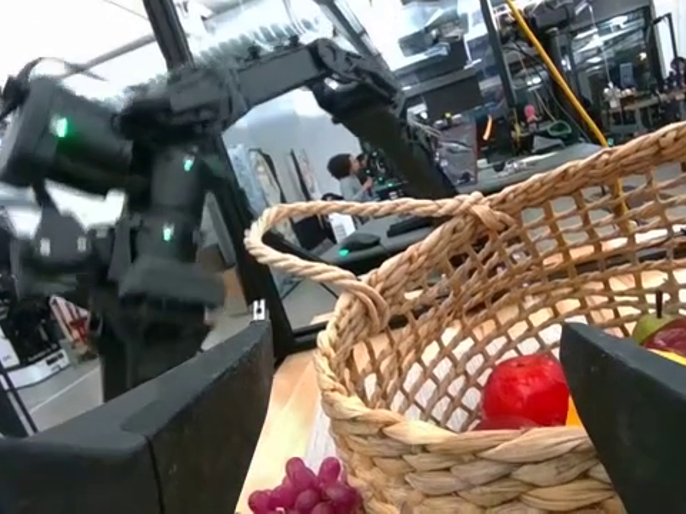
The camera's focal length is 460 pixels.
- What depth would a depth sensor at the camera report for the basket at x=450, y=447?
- approx. 13.0 cm
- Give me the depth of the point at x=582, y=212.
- approx. 30.6 cm
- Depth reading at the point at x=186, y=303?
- approx. 30.5 cm
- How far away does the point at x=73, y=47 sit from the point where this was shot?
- approx. 467.8 cm
